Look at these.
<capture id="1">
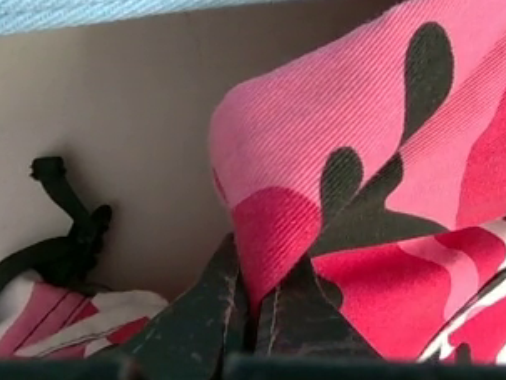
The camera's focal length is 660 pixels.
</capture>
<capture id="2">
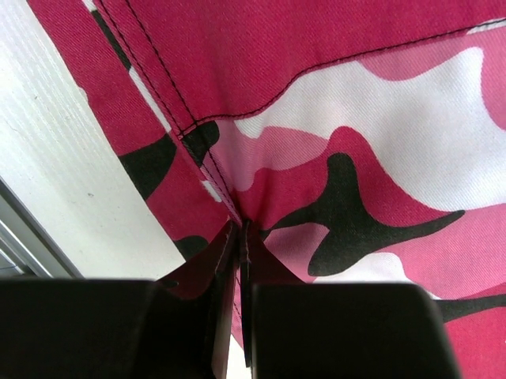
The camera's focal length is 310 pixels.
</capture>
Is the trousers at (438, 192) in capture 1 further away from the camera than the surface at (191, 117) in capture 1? No
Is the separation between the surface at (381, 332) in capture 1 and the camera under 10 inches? Yes
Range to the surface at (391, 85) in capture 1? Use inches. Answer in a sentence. I'd estimate 5.0 inches.
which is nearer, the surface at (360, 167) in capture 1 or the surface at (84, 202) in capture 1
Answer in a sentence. The surface at (360, 167) in capture 1 is the nearer one.
